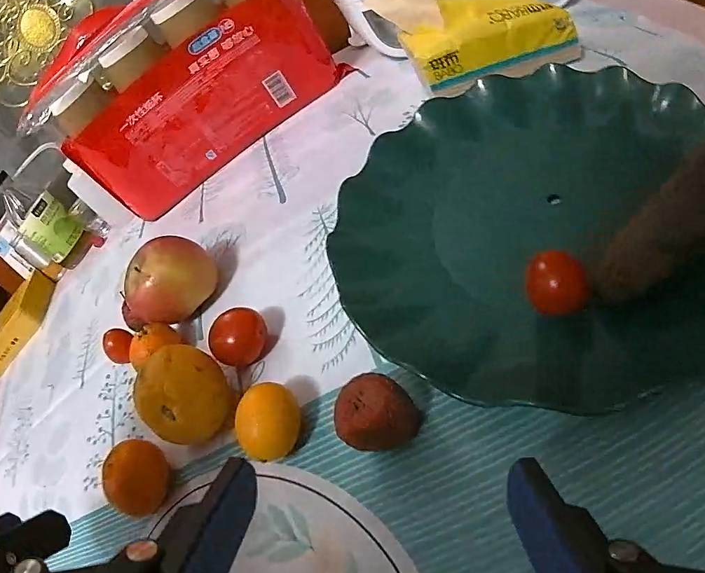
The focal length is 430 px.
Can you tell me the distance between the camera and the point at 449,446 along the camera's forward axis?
0.160 m

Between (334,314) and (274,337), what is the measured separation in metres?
0.041

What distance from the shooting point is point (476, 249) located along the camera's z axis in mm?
208

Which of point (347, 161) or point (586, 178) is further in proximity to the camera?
point (347, 161)

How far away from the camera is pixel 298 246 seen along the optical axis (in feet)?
0.947

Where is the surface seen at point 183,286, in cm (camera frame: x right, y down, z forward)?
(-11.3, -0.2, 27.2)

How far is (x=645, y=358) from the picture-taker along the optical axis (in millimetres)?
127

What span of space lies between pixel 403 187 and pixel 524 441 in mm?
165

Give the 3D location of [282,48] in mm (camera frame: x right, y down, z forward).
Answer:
(-76, -250, 394)

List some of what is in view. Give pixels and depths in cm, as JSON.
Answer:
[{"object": "dark green scalloped plate", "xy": [450, 196], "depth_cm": 24.1}, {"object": "wrinkled dark red fruit", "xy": [375, 410], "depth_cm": 15.8}, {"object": "yellow tissue pack", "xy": [491, 35], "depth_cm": 27.7}, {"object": "brown oblong fruit", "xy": [689, 211], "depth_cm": 12.1}, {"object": "cherry tomato", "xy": [556, 281], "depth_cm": 15.2}]

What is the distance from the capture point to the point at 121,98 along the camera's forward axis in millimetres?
350

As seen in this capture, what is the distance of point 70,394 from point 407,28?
0.452 metres

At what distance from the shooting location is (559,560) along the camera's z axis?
0.219 ft

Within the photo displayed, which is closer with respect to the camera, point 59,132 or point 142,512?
point 142,512

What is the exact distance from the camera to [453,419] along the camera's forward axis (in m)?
0.167

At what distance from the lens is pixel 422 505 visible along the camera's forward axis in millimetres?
150

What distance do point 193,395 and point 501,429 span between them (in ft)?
0.484

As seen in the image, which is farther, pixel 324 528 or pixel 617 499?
pixel 324 528
